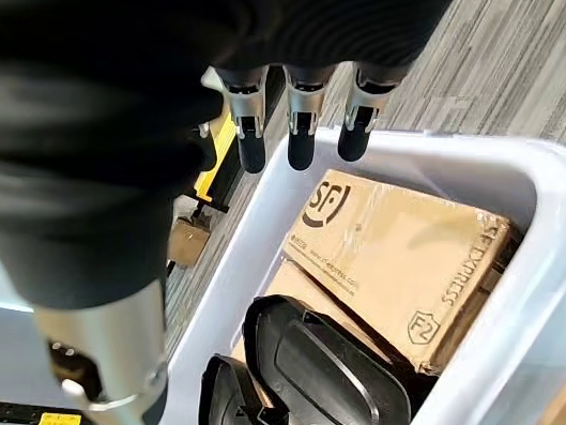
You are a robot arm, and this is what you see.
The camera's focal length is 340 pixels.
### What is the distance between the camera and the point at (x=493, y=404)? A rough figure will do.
Roughly 18 cm

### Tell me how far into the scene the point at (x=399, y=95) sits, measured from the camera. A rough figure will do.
Roughly 96 cm

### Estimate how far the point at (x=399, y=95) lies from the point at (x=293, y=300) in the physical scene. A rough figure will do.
Roughly 81 cm

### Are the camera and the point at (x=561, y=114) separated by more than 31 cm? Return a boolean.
True

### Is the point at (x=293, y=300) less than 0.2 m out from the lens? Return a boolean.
False

